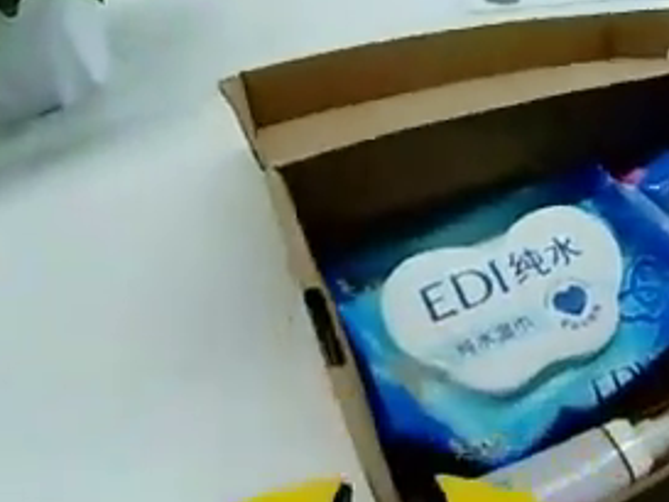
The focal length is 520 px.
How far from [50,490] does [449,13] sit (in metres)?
0.515

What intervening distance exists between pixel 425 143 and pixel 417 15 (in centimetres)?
33.4

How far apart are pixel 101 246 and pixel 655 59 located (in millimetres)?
410

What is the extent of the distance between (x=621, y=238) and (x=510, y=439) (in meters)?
0.108

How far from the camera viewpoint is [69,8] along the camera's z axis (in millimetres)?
408

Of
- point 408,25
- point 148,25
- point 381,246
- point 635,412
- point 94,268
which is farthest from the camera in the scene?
point 148,25

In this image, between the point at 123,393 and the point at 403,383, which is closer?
the point at 403,383

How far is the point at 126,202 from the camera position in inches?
13.53

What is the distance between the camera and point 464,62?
34.8cm

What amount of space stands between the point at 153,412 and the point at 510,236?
18.9cm

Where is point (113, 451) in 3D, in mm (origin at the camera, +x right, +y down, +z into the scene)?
(-109, 96, 222)

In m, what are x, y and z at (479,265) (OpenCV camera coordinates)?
(0.063, 0.006, 0.220)

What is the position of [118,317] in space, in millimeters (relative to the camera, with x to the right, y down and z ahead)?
(-123, 37, 276)

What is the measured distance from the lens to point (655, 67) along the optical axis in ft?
0.946

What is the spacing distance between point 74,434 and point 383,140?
0.207 metres

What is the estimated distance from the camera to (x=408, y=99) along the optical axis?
0.335 meters

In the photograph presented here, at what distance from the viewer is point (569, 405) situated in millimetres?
180

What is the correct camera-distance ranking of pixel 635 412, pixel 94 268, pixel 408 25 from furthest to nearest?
pixel 408 25 > pixel 94 268 > pixel 635 412

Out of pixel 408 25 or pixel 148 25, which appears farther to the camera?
pixel 148 25

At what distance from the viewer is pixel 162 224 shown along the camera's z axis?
32.1cm

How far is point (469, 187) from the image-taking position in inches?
9.10

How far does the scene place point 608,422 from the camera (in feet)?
0.597

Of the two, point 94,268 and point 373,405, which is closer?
point 373,405
